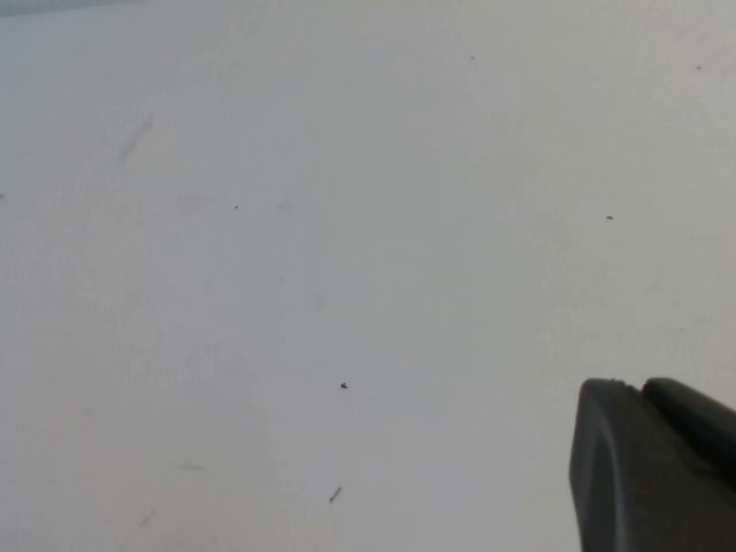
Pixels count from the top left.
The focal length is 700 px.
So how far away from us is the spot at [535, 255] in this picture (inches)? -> 13.6 inches
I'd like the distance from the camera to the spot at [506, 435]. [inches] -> 11.2 inches
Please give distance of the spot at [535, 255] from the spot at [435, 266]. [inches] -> 2.0 inches
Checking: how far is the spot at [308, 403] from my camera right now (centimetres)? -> 30.3 centimetres
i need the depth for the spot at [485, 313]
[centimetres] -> 32.5 centimetres
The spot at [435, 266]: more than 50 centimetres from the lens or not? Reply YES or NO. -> NO
